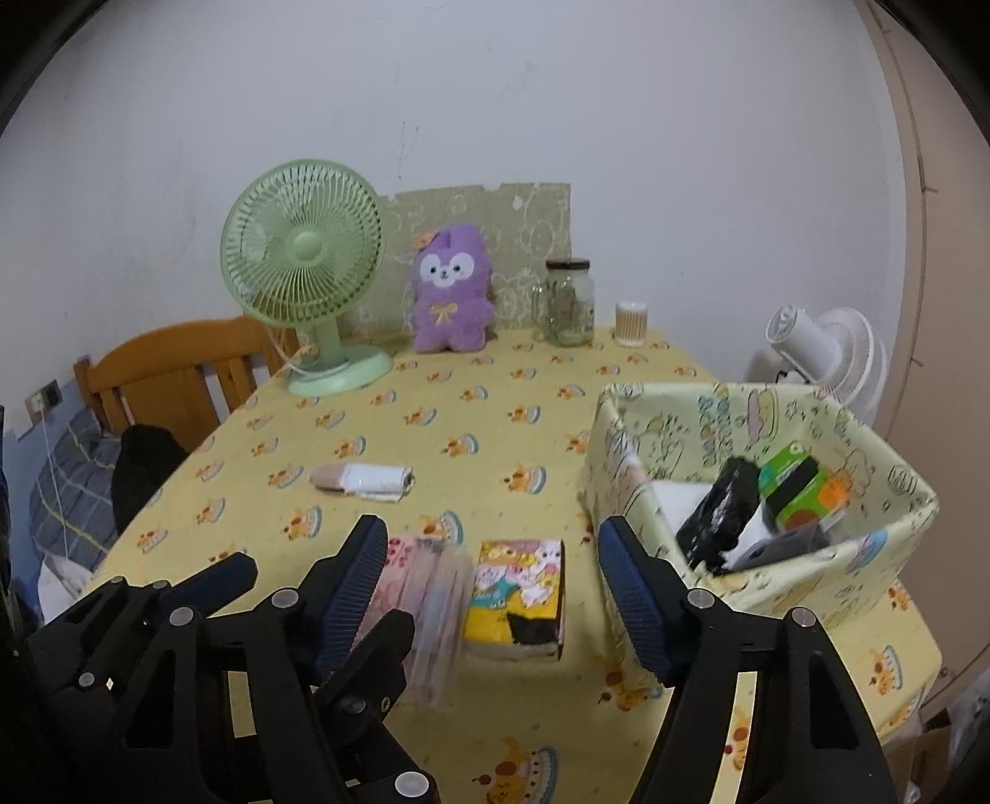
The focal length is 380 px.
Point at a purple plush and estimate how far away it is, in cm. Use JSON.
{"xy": [452, 291], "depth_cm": 57.1}
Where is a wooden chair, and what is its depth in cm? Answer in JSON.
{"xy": [167, 372], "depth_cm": 69.1}
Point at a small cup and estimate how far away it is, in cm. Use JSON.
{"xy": [632, 322], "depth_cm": 57.8}
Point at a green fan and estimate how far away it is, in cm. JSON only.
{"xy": [304, 273], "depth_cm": 38.5}
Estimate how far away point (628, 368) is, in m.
0.502
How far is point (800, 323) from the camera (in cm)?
50.4
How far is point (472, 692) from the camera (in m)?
0.160
